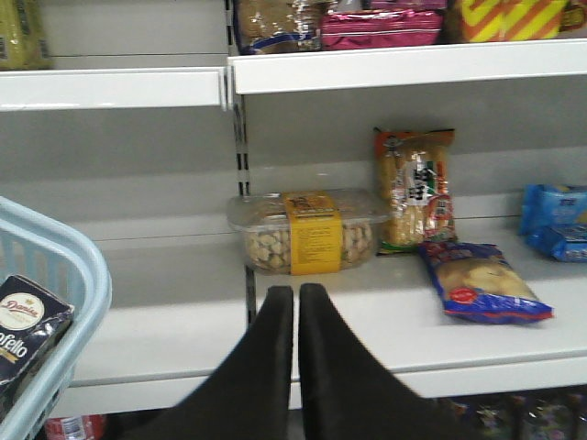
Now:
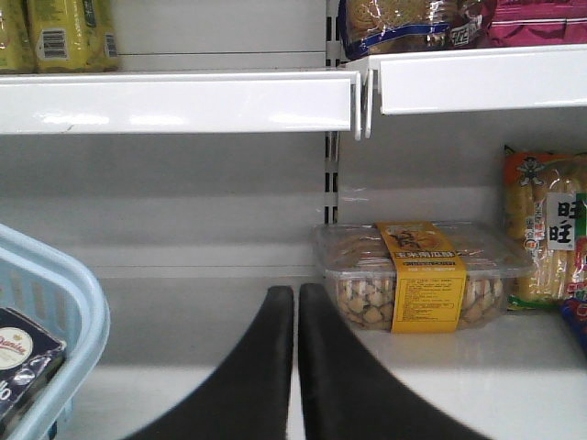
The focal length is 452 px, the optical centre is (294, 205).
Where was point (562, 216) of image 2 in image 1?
[417, 180]
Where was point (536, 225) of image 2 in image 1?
[398, 187]
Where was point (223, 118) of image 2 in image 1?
[132, 100]
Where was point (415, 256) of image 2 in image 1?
[304, 212]
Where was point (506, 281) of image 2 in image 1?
[374, 228]
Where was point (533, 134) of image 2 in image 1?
[396, 117]
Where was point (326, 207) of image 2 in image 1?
[240, 182]
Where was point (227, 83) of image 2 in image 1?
[133, 76]
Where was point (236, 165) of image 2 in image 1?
[159, 150]
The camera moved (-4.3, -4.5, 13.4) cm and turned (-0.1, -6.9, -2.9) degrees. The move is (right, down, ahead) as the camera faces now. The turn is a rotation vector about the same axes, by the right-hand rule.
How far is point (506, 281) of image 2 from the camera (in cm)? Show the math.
In image 1: (374, 228)
Lens distortion: small
With the camera's turn undone = (374, 228) rotated by (0.1, 6.9, 2.9) degrees = (430, 233)
Parallax in x = 430 - 506 = -76 px
Pixels from centre = 430 - 294 = 136 px
Depth = (focal length * move right - pixels from centre * move ahead) / parallax = (452 * (-4.3) - 136 * 13.4) / (-76) = (-1943.6 - 1822.4) / (-76) = -3766 / (-76) = 49.6 cm
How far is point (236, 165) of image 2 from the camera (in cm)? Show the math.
In image 1: (159, 150)
Lens distortion: small
With the camera's turn undone = (159, 150) rotated by (0.1, 6.9, 2.9) degrees = (219, 145)
Parallax in y = 145 - 165 = -20 px
Pixels from centre = 145 - 205 = -60 px
Depth = (focal length * move down - pixels from centre * move ahead) / parallax = (452 * (-4.5) - (-60) * 13.4) / (-20) = (-2034 - (-804)) / (-20) = -1230 / (-20) = 61.5 cm
